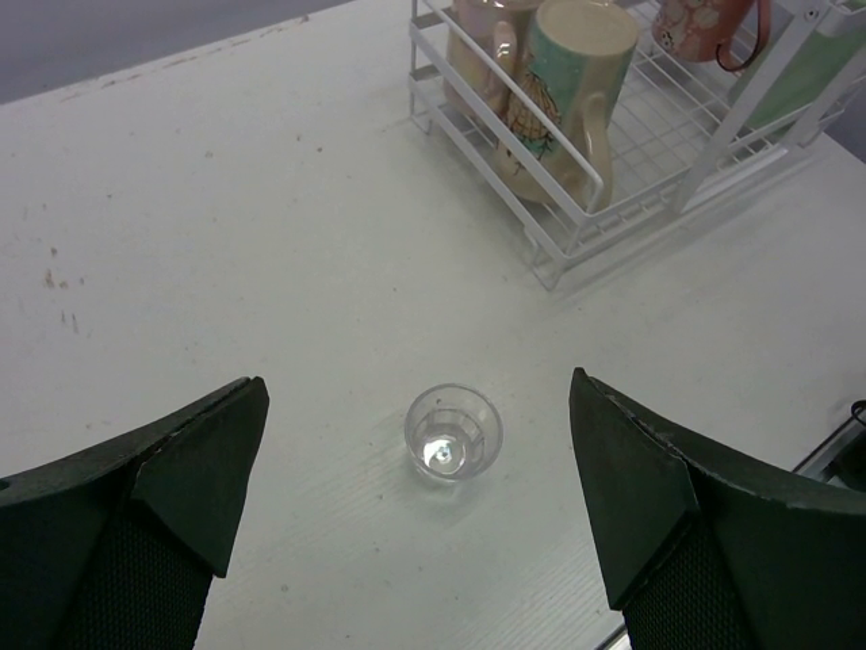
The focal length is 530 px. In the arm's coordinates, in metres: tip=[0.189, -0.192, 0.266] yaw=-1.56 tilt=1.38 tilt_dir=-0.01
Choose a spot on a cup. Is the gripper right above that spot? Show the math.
Cup: pixel (452, 423)
Where the gripper would land: (398, 551)
Error right in the image ≈ 0.039 m
Error up in the image ≈ 0.094 m
Image right, in the arm's axes = (cos(yaw), sin(yaw)) = (cos(-1.56), sin(-1.56)) = (0.011, -1.000)
Image up, in the arm's axes = (-sin(yaw), cos(yaw)) = (1.000, 0.011)
Move = error right × image right + error up × image up = 0.039 × (0.011, -1.000) + 0.094 × (1.000, 0.011) = (0.094, -0.038) m
Goal = tip + move = (0.189, -0.192) + (0.094, -0.038) = (0.283, -0.230) m
Distance to move = √(0.094² + (-0.038)²) = 0.101 m
Lined up (within 0.02 m)? 0.101 ≥ 0.02, so no
